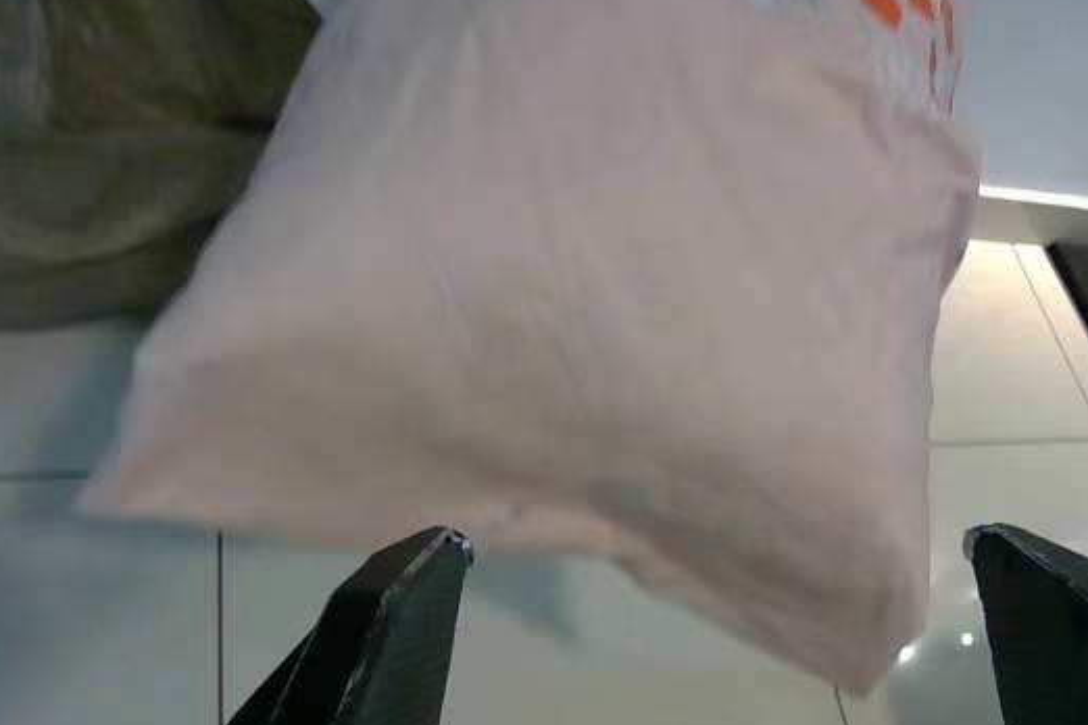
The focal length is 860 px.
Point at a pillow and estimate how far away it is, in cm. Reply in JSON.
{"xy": [595, 284], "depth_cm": 36.4}
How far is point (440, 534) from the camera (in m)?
0.10
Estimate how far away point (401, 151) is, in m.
0.35
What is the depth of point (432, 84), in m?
0.36
